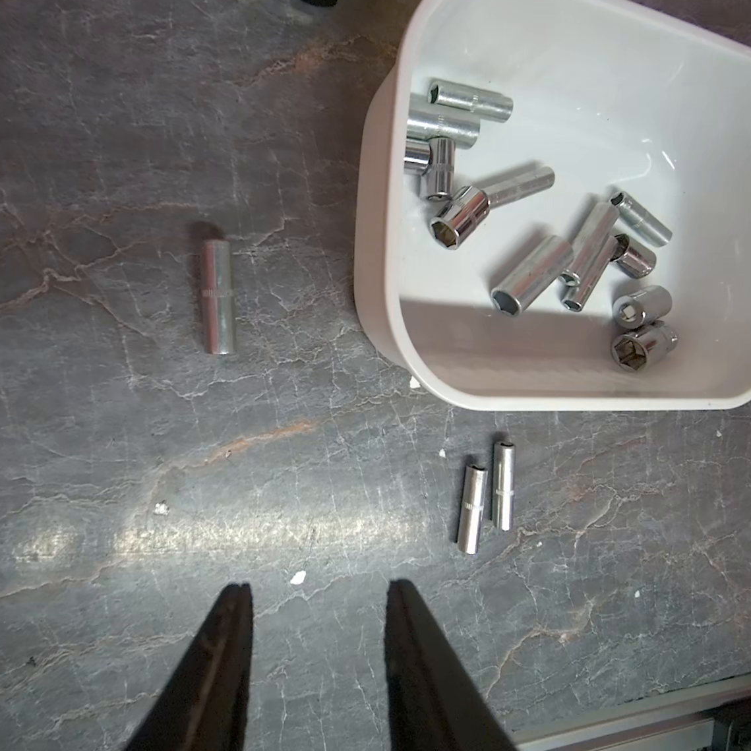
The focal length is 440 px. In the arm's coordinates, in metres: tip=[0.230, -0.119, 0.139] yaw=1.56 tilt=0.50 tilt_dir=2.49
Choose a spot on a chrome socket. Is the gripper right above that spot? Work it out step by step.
Chrome socket: at (641, 307)
Where the gripper would land: (235, 442)
Offset right in the picture ≈ 0.244 m
Offset up in the picture ≈ 0.063 m
Picture right, in the arm's axes = (cos(yaw), sin(yaw)) = (cos(1.56), sin(1.56)) = (0.011, 1.000)
Picture up, in the arm's axes = (-sin(yaw), cos(yaw)) = (-1.000, 0.011)
Move = offset right × picture right + offset up × picture up = 0.244 × (0.011, 1.000) + 0.063 × (-1.000, 0.011) = (-0.060, 0.245) m
New position = tip + move = (0.230, -0.119) + (-0.060, 0.245) = (0.170, 0.126) m
Distance to move = √((-0.060)² + 0.245²) = 0.252 m
Lined up (within 0.02 m)? 0.252 ≥ 0.02, so no
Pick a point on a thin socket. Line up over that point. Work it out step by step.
Thin socket: at (540, 268)
Where the gripper would land: (235, 442)
Offset right in the picture ≈ 0.165 m
Offset up in the picture ≈ 0.083 m
Picture right, in the arm's axes = (cos(yaw), sin(yaw)) = (cos(1.56), sin(1.56)) = (0.011, 1.000)
Picture up, in the arm's axes = (-sin(yaw), cos(yaw)) = (-1.000, 0.011)
Move = offset right × picture right + offset up × picture up = 0.165 × (0.011, 1.000) + 0.083 × (-1.000, 0.011) = (-0.081, 0.166) m
New position = tip + move = (0.230, -0.119) + (-0.081, 0.166) = (0.149, 0.047) m
Distance to move = √((-0.081)² + 0.166²) = 0.185 m
Lined up to begin with (within 0.02 m)? 0.185 ≥ 0.02, so no
